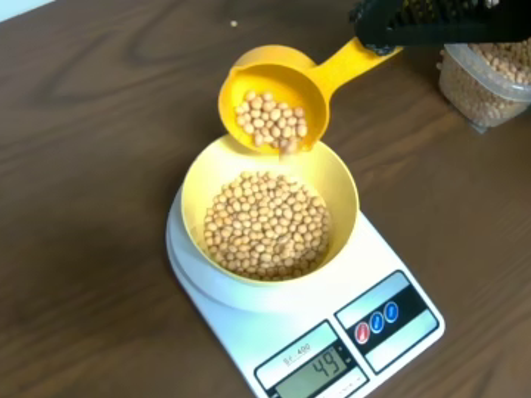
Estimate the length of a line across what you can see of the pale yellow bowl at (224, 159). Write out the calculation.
Physical span ~ 11.8 cm
Opposite edges: (182, 206), (356, 217)
Span in pixels = sqrt((356 - 182)**2 + (217 - 206)**2) = 174 px
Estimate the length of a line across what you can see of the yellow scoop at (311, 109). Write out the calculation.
Physical span ~ 4.9 cm
Opposite edges: (307, 56), (314, 144)
Span in pixels = sqrt((314 - 307)**2 + (144 - 56)**2) = 88 px
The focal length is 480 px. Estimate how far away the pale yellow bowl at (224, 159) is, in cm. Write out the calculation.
Distance = focal length * physical span / span in pixels = 480 * 11.8 / 174 = 32.6 cm
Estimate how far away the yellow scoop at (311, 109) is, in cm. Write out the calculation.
Distance = focal length * physical span / span in pixels = 480 * 4.9 / 88 = 26.7 cm
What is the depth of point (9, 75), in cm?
43.7
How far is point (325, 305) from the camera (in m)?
0.362
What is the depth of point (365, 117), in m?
0.464
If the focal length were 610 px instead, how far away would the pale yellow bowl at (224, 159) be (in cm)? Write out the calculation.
Distance = focal length * physical span / span in pixels = 610 * 11.8 / 174 = 41.4 cm
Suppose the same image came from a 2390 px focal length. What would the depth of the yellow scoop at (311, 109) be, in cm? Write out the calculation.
Distance = focal length * physical span / span in pixels = 2390 * 4.9 / 88 = 133.1 cm
